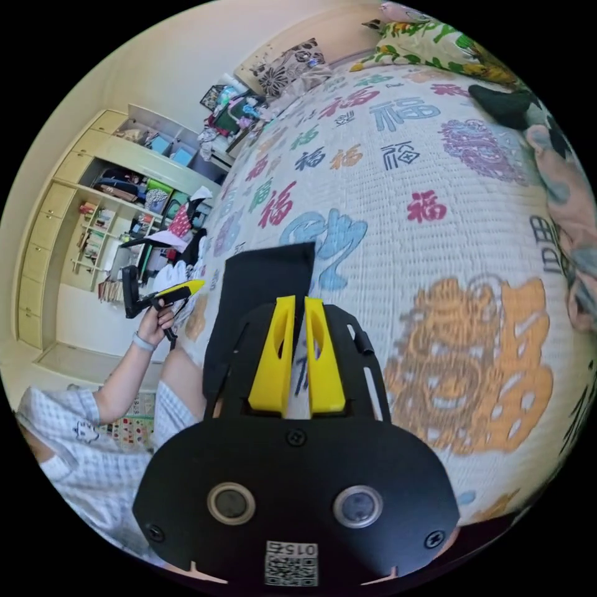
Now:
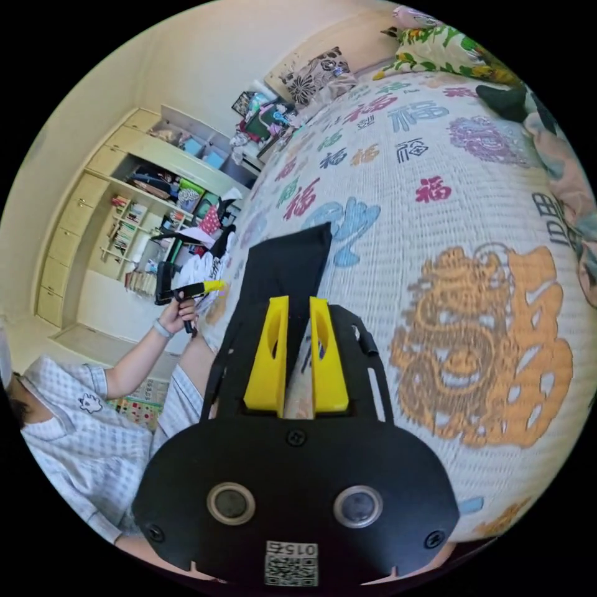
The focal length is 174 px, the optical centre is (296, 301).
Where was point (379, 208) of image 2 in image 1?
[365, 223]
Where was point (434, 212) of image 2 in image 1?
[427, 234]
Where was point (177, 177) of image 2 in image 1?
[144, 178]
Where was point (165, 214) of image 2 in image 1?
[134, 218]
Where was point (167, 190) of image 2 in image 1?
[134, 192]
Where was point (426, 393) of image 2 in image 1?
[419, 415]
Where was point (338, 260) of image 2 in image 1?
[324, 282]
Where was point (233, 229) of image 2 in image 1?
[205, 233]
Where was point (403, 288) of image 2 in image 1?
[395, 318]
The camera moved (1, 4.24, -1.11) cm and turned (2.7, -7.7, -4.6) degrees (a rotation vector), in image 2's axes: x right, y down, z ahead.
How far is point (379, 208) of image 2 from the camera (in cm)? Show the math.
In image 1: (365, 223)
Lens distortion: too large to triangulate
Depth ≈ 19.0 cm
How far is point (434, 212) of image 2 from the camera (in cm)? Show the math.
In image 1: (427, 234)
Lens distortion: too large to triangulate
Depth ≈ 13.3 cm
